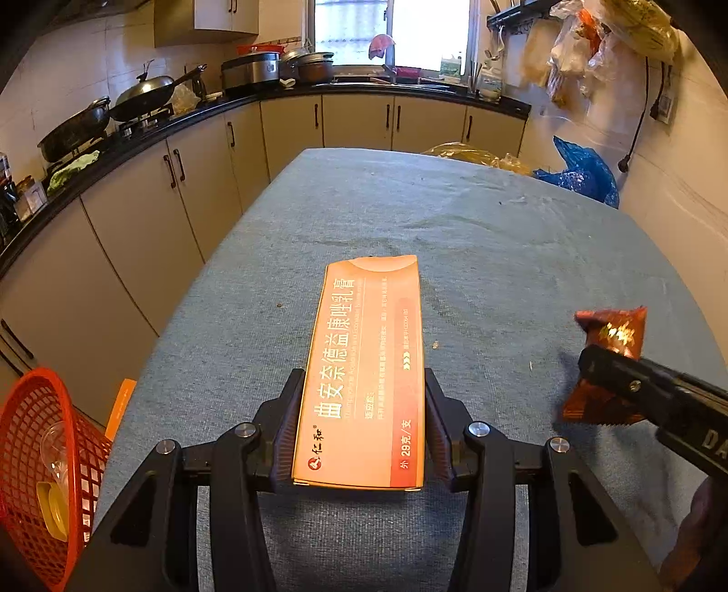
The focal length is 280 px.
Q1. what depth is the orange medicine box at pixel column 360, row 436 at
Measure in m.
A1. Approx. 0.091 metres.

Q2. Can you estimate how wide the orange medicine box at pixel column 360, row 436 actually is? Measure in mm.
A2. Approx. 46 millimetres.

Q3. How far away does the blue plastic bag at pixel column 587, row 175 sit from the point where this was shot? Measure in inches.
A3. Approx. 21.7 inches.

